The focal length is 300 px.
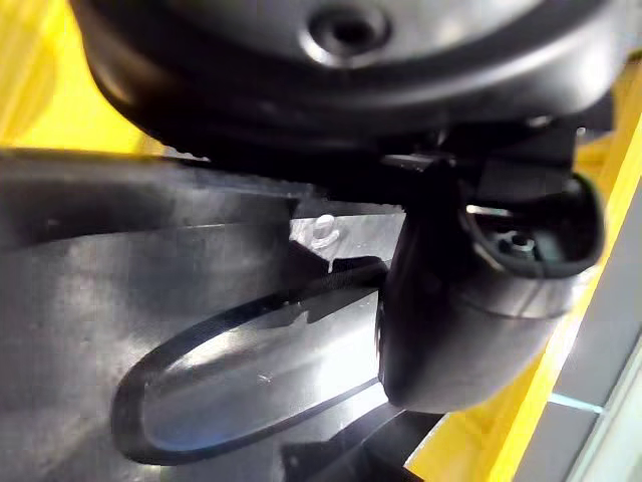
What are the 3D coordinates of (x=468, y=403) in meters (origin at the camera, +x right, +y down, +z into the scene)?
(0.034, 0.037, 0.077)

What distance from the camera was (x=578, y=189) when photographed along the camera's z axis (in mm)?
53

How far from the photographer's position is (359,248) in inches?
4.01

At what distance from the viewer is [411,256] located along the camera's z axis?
0.064 m

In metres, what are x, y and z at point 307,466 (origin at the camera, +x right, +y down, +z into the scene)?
(-0.011, 0.085, 0.122)

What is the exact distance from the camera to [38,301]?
5.3 cm

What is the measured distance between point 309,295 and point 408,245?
4.1cm

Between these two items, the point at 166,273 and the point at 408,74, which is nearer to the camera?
the point at 408,74

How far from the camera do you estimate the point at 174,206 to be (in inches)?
2.21

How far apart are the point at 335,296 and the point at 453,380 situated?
44 millimetres

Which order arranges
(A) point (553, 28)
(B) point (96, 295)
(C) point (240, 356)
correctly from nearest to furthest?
(A) point (553, 28) → (B) point (96, 295) → (C) point (240, 356)

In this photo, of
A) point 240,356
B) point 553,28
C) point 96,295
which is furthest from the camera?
point 240,356

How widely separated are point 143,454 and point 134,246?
58mm

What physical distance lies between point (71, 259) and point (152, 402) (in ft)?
0.141

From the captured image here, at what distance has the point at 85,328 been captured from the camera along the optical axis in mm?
60

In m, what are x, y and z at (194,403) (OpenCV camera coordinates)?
(-0.039, 0.041, 0.084)

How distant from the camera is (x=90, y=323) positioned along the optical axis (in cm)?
6.1

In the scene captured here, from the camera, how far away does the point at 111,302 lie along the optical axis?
62mm

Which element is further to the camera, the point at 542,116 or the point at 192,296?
the point at 192,296

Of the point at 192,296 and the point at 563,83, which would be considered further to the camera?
the point at 192,296

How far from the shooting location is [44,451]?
0.062m

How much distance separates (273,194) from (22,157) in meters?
0.040

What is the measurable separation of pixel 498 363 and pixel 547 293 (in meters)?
0.022
